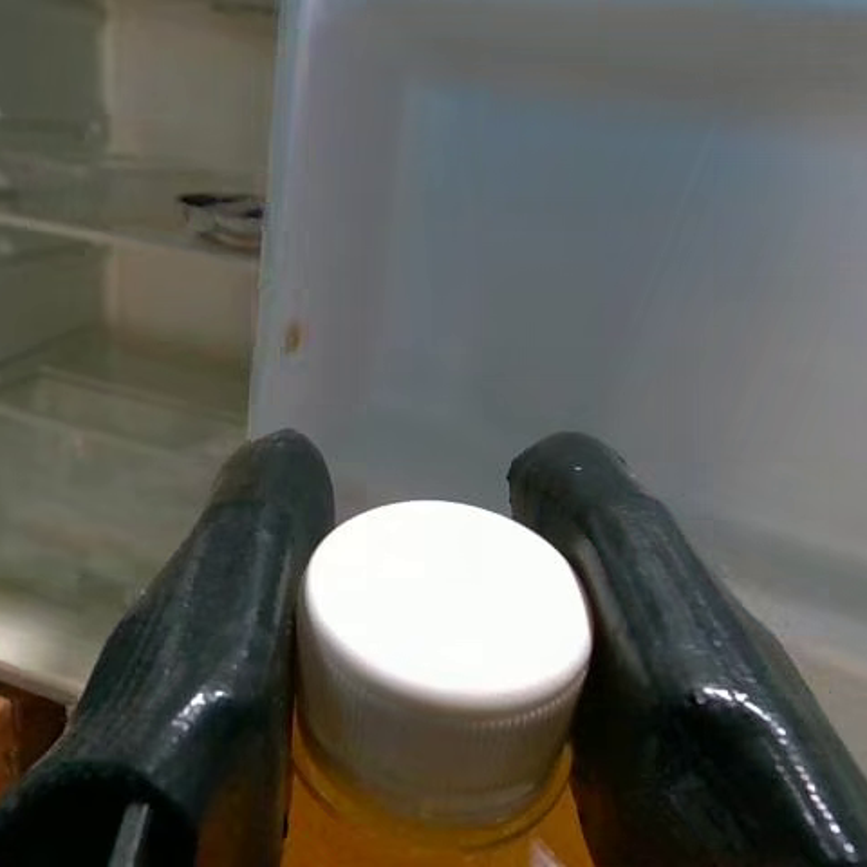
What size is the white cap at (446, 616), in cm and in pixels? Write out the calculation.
True span ≈ 3.0 cm
Edges: (413, 817), (465, 505)
Span in pixels = √((465 - 413)² + (817 - 505)²) = 316 px
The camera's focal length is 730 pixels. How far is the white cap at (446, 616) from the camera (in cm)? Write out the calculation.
Distance = focal length × true span / span in pixels = 730 × 3.0 / 316 = 6.9 cm
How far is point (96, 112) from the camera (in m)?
0.812
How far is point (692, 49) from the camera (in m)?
0.242
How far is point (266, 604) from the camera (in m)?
0.064
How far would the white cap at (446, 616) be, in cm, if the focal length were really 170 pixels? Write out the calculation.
Distance = focal length × true span / span in pixels = 170 × 3.0 / 316 = 1.6 cm
